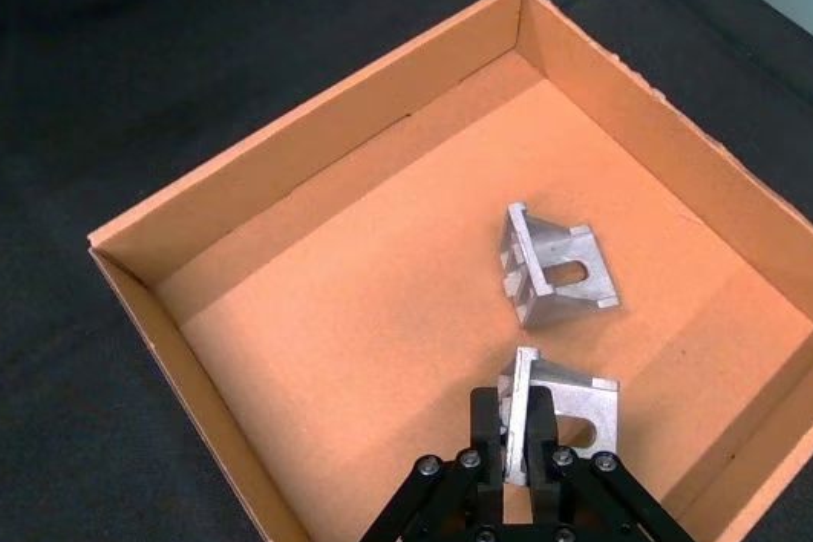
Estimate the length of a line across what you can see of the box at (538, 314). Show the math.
True size ≈ 20.7 cm
Opposite edges: (239, 495), (758, 182)
Size in pixels = √((758 − 239)² + (495 − 182)²) = 606 px
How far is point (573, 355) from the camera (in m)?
0.23
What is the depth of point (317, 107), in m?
0.23
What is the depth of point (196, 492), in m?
0.20
